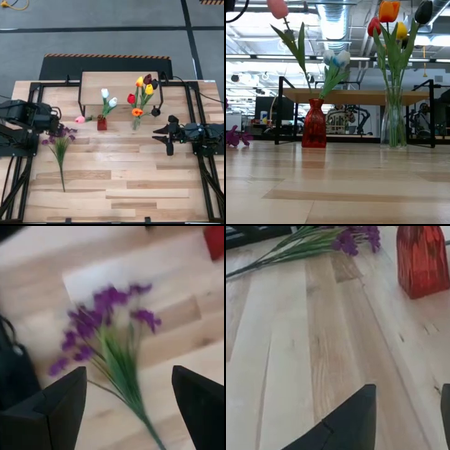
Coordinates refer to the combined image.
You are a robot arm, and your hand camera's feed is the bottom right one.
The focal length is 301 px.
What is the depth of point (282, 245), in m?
0.54
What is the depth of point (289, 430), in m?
0.24
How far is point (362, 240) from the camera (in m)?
0.52
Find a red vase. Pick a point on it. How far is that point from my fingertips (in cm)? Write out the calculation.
Where the fingertips would meet: at (409, 395), depth ≈ 10.9 cm
Red vase: at (418, 244), depth ≈ 33.1 cm
Forward = object depth − fingertip depth = 33.1 − 10.9 = 22.2 cm
Right of the fingertips ≈ 3.1 cm
Down from the fingertips ≈ -12.8 cm
Distance = √(forward² + right² + down²) = √(22.2² + 3.1² + (-12.8)²) = 25.8 cm
